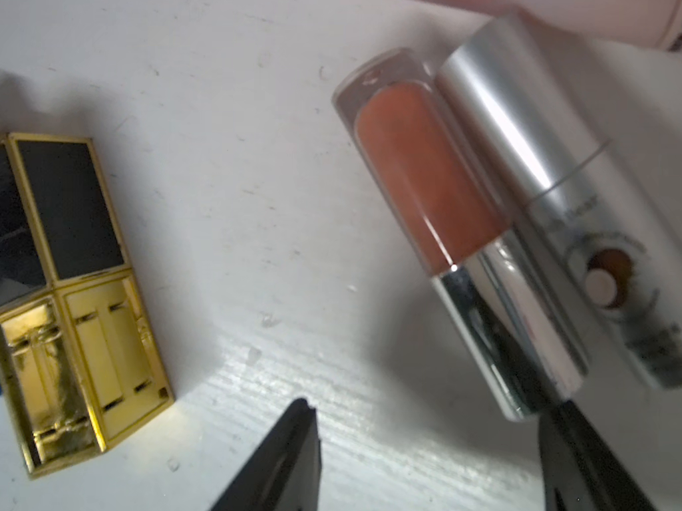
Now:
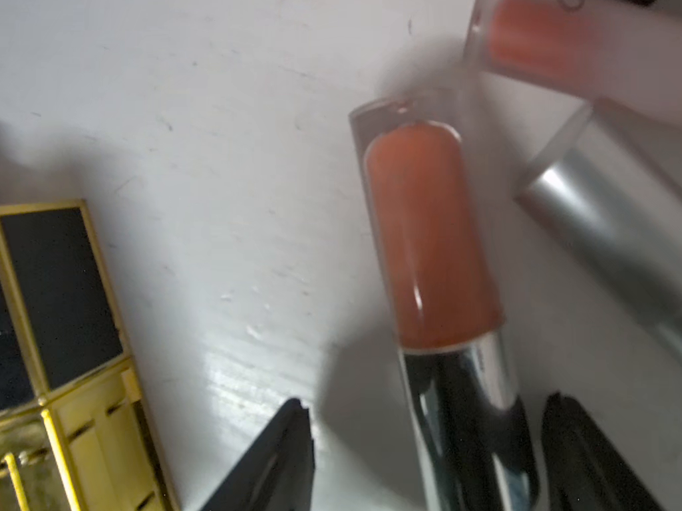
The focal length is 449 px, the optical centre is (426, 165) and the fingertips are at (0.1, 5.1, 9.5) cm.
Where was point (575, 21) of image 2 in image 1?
out of view
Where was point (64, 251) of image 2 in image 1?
[74, 176]
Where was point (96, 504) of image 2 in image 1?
[99, 375]
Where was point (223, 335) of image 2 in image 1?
[205, 247]
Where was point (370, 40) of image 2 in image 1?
out of view
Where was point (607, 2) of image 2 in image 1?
out of view
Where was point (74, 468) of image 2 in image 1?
[79, 344]
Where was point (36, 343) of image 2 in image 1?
[47, 241]
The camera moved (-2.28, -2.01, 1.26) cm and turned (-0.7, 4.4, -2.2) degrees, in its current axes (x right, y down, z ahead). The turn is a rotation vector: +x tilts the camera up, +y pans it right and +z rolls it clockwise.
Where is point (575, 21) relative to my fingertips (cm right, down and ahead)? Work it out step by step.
Match in image 1: out of view, so can't triangulate
Depth by eye ≈ 8.3 cm
Right of the camera ≈ 2.7 cm
Down from the camera ≈ -2.5 cm
Offset = (right, down, depth) − fingertips = (2.7, -2.5, 8.3) − (0.1, 5.1, 9.5) = (2.6, -7.6, -1.2) cm
Between the fingers? no
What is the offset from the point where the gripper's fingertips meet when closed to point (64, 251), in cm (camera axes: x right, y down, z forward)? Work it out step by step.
Match in image 1: (74, 176)
Lens distortion: small
Without the rotation = (74, 176) rotated by (0.7, -4.4, 2.2) degrees = (15, 156)
Disparity in y = 156 − 251 = -95 px
Pixels from centre = 156 − 165 = -9 px
Depth = (focal length × move down − pixels from centre × move ahead) / disparity = (449 × (-2.01) − (-9) × 1.26) / (-95) = (-902.49 − (-11.34)) / (-95) = -891.15 / (-95) = 9.4 cm
Right of the camera = (x − centre x) × depth / focal length = (64 − 426) × 9.4 / 449 = -7.6 cm
Down from the camera = (y − centre y) × depth / focal length = (251 − 165) × 9.4 / 449 = 1.8 cm
Offset = (right, down, depth) − fingertips = (-7.6, 1.8, 9.4) − (0.1, 5.1, 9.5) = (-7.7, -3.3, -0.1) cm
Between the fingers? no
